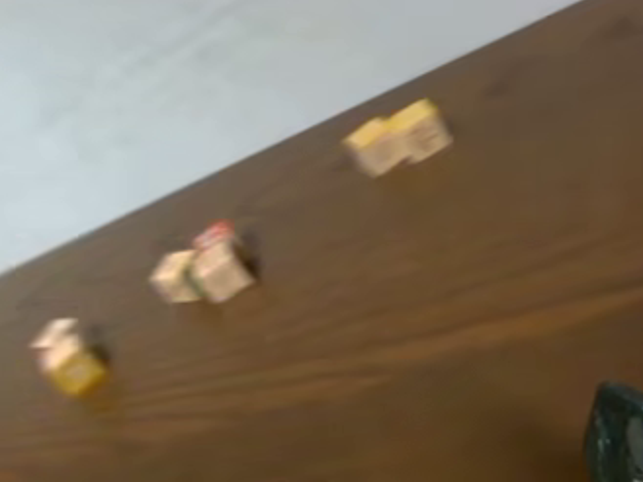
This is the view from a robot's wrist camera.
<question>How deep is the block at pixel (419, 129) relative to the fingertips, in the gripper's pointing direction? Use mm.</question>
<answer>approx. 368 mm</answer>
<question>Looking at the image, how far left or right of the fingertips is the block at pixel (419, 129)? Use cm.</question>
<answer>11.2 cm to the right</answer>
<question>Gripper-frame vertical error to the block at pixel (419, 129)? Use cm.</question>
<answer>6.7 cm down</answer>
